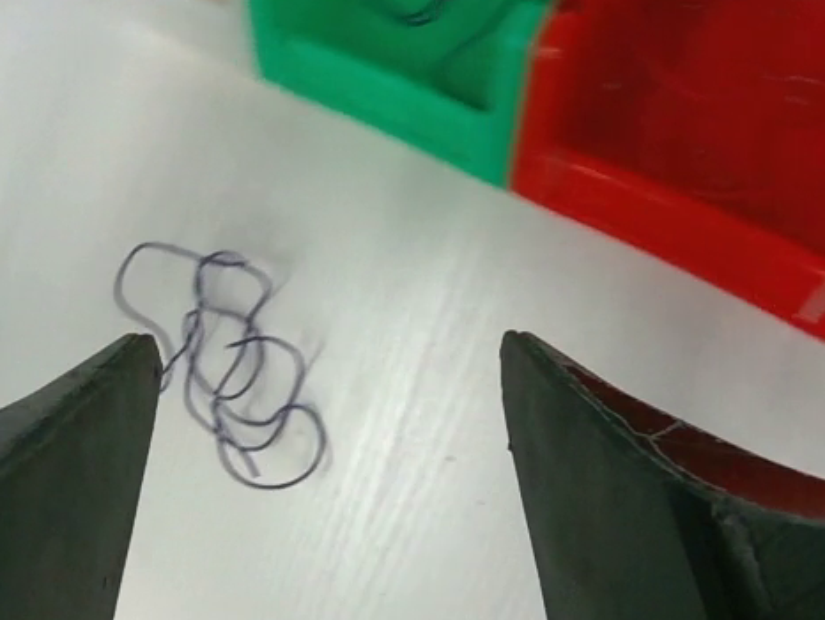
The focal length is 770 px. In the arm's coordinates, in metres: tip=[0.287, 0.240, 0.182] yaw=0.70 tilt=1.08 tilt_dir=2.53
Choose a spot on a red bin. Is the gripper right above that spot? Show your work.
Red bin: pixel (578, 178)
Where the gripper would land: (518, 354)
Gap right in the image ≈ 0.032 m
Gap up in the image ≈ 0.057 m
Image right, in the arm's axes = (cos(yaw), sin(yaw)) = (cos(0.70), sin(0.70)) = (0.765, 0.644)
Image up, in the arm's axes = (-sin(yaw), cos(yaw)) = (-0.644, 0.765)
Move = gap right * image right + gap up * image up = 0.032 * (0.765, 0.644) + 0.057 * (-0.644, 0.765) = (-0.012, 0.064) m
Goal = tip + move = (0.287, 0.240) + (-0.012, 0.064) = (0.275, 0.304) m
Length of the move = sqrt((-0.012)^2 + 0.064^2) = 0.065 m
Lined up (within 0.02 m)? 0.065 >= 0.02, so no
